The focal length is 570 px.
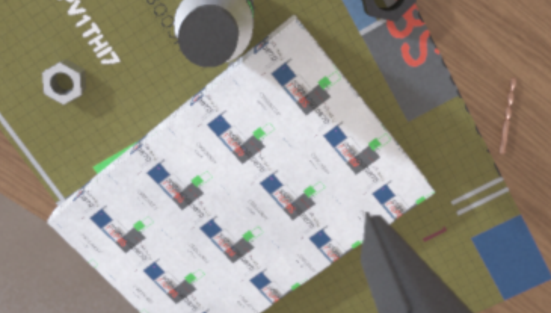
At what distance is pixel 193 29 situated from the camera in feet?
0.901

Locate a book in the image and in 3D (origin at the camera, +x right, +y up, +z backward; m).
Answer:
[242,192], at (-0.025, -0.025, -0.413)

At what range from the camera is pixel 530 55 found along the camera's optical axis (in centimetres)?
40.1

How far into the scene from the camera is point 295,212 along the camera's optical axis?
42.0 centimetres

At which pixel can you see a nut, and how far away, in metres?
(402,0), 0.371 metres

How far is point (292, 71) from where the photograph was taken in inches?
14.94

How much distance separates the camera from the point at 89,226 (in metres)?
0.421

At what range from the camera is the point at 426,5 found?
385mm

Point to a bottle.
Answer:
(213, 23)

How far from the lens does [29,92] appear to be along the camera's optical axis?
402 mm

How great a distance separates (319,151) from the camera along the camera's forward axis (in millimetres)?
402
